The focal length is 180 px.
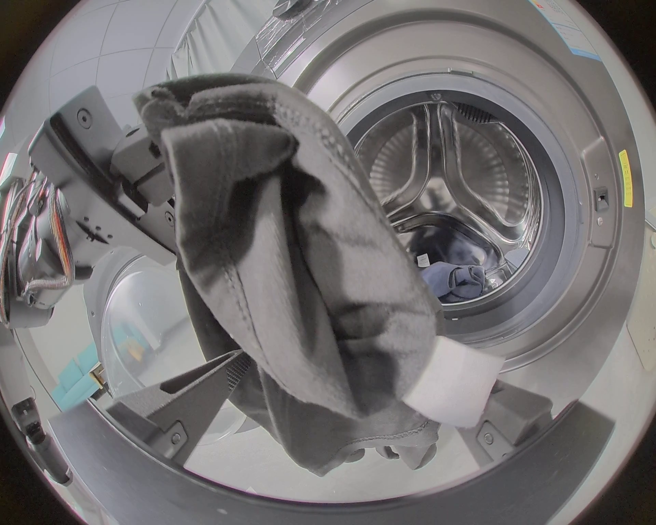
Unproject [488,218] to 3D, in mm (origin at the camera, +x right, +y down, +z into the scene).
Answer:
(384, -104, 332)

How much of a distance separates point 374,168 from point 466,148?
9.30 inches

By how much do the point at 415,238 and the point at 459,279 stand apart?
10.55 inches

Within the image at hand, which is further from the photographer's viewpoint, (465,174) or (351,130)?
(465,174)

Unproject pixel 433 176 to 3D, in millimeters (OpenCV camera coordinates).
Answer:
(245, -201, 353)

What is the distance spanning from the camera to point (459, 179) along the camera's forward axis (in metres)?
0.326

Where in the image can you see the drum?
[436,158]

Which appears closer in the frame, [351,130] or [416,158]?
[351,130]

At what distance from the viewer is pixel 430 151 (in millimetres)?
335

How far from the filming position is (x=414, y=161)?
1.202 feet

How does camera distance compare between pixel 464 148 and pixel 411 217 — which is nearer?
pixel 464 148

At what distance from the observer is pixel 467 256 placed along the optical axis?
434 millimetres

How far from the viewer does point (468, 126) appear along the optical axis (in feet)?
0.891

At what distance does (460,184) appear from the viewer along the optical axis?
1.079ft

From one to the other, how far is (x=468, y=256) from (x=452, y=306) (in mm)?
279

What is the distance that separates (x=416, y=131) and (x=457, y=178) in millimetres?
150

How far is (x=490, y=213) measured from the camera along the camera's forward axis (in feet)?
1.063

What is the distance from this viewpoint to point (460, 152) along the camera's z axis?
30.4cm
